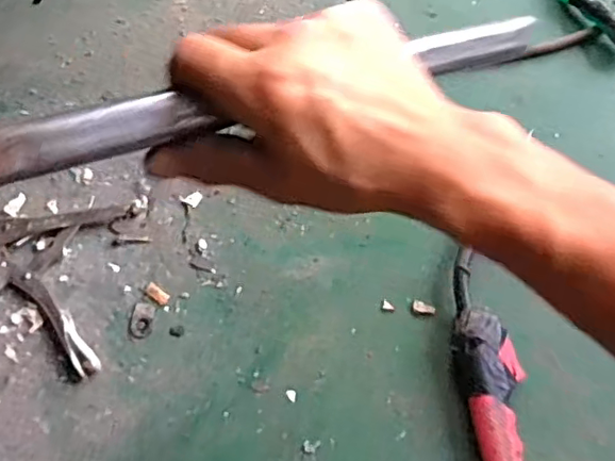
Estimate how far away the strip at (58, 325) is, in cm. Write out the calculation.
Opposite edges: (16, 268), (94, 375)
Actual size ~ 12.9 cm
Size in pixels = sqrt((94 - 16)**2 + (375 - 268)**2) = 132 px
Focal length ~ 600 px
Depth = focal length * actual size / size in pixels = 600 * 12.9 / 132 = 58.6 cm
